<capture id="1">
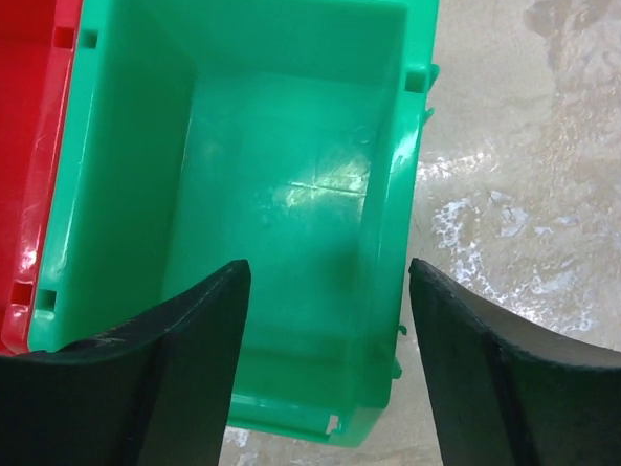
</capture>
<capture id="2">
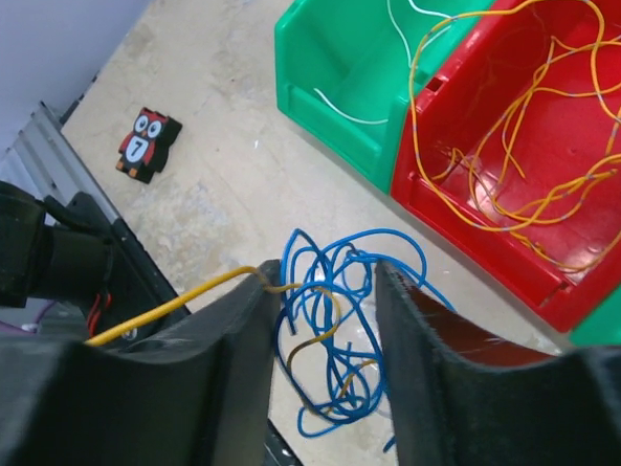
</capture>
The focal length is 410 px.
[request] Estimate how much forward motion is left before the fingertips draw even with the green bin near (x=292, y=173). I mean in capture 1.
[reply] Around 2.8 in.
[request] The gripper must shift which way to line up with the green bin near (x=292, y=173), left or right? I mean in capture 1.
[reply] Left.
